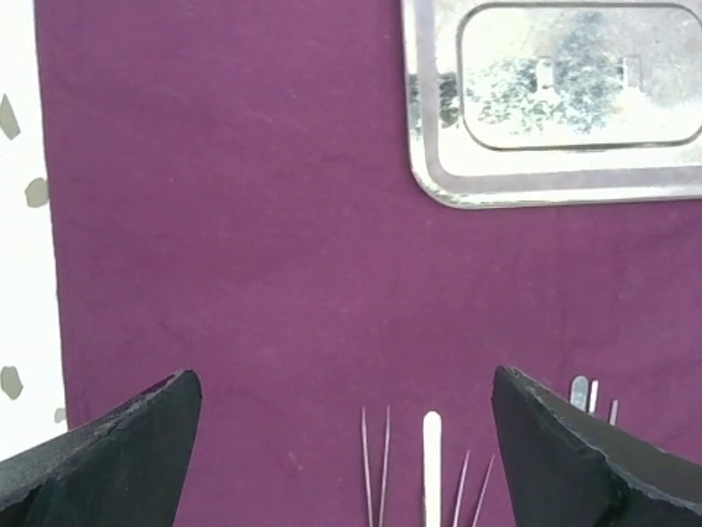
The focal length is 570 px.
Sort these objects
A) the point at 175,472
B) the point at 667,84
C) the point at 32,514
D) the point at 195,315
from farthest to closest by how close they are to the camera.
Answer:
1. the point at 667,84
2. the point at 195,315
3. the point at 175,472
4. the point at 32,514

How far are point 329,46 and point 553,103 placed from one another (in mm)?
147

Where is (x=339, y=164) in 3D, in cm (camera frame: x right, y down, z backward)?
(-0.7, -6.0, -35.2)

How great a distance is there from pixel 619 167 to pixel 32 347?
0.380 m

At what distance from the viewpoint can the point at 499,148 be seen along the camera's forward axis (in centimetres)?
36.1

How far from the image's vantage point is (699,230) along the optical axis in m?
0.374

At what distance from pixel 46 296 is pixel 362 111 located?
0.711 ft

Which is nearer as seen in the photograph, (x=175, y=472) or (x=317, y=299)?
(x=175, y=472)

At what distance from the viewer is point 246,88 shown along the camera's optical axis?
1.137 feet

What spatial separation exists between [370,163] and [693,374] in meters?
0.263

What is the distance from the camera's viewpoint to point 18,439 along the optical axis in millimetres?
339

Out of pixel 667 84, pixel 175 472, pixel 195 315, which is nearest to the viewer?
pixel 175 472

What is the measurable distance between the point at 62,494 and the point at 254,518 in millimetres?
298

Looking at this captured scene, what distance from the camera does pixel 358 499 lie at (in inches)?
14.03

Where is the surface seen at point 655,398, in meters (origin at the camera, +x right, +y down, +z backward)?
(0.207, 0.092, -0.373)

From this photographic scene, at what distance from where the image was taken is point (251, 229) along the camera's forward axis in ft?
1.142

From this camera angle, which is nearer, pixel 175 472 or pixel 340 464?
pixel 175 472

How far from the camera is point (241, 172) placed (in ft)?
1.138

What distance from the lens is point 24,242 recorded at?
33.8cm

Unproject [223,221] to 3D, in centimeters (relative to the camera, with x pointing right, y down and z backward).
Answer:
(-7.6, -2.5, -34.6)

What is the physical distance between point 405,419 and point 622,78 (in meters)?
0.264

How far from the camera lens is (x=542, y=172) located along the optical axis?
364 millimetres

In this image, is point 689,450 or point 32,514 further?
point 689,450
